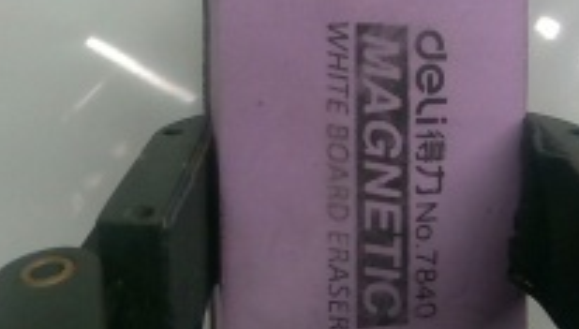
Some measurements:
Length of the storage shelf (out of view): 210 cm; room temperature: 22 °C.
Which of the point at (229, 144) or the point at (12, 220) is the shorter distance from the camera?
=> the point at (229, 144)
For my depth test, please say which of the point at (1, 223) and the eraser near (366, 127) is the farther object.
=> the point at (1, 223)
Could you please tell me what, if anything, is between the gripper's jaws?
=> A purple magnetic whiteboard eraser is between the gripper's jaws.
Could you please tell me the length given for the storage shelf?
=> The storage shelf's length is given as 210 cm.
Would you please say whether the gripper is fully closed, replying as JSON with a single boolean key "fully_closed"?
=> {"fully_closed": false}
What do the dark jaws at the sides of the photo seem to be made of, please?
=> They seem to be made of dark plastic or metal.
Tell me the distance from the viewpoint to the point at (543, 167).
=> 8.7 cm
